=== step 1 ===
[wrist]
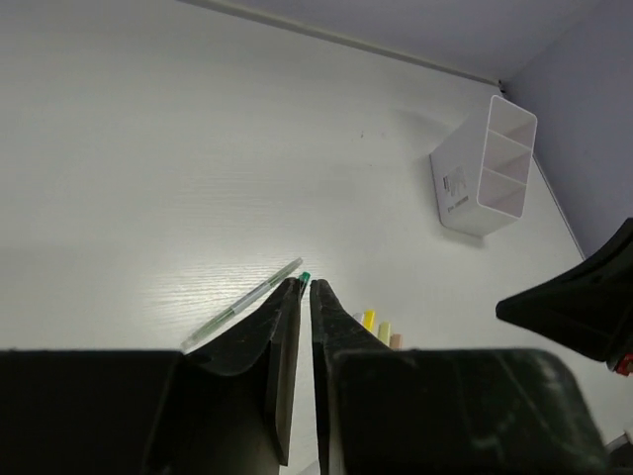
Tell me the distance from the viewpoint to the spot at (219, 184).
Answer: 42.9 cm
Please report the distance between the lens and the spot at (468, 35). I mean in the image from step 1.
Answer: 76.3 cm
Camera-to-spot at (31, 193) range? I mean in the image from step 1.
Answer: 33.6 cm
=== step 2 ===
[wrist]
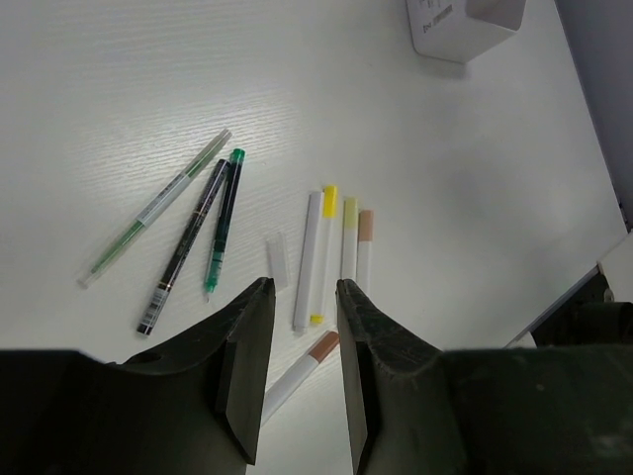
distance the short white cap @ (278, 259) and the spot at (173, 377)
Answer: 27.0 cm
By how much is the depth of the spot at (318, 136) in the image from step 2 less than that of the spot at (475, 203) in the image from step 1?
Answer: 17.0 cm
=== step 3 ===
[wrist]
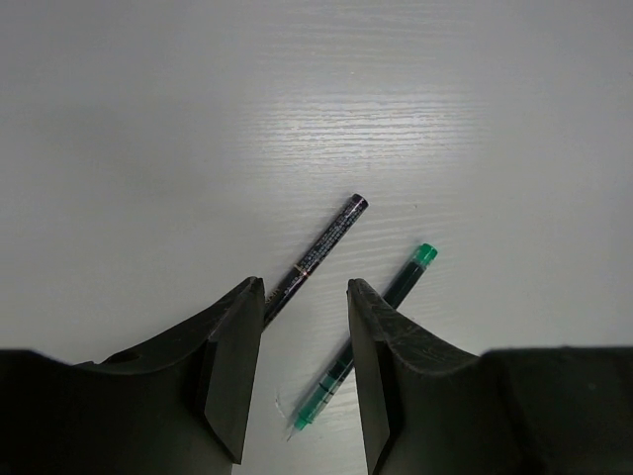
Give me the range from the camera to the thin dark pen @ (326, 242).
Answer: 19.6 cm
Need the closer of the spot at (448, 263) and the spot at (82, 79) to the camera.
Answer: the spot at (82, 79)
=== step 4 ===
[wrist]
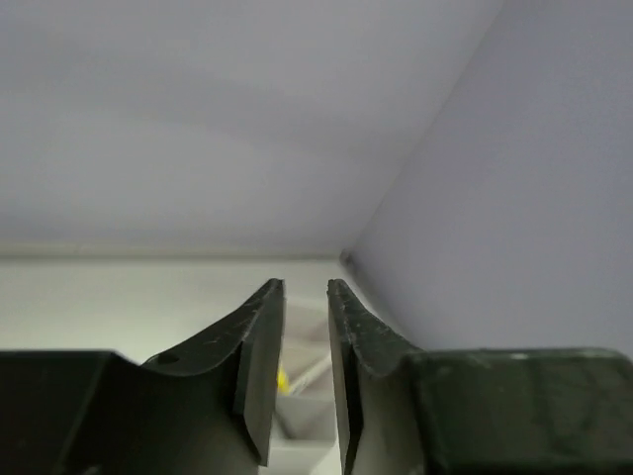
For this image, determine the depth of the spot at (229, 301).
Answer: 60.4 cm
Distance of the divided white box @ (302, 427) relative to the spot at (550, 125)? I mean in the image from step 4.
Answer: 54.3 cm
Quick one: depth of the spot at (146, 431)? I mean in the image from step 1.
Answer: 3.6 cm
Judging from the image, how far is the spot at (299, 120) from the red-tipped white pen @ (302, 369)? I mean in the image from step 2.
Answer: 21.6 cm
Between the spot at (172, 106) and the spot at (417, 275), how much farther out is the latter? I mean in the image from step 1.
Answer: 7.1 cm
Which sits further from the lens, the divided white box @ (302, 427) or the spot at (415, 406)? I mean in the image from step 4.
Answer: the divided white box @ (302, 427)
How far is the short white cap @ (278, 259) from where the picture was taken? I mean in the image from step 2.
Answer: 32.1 cm
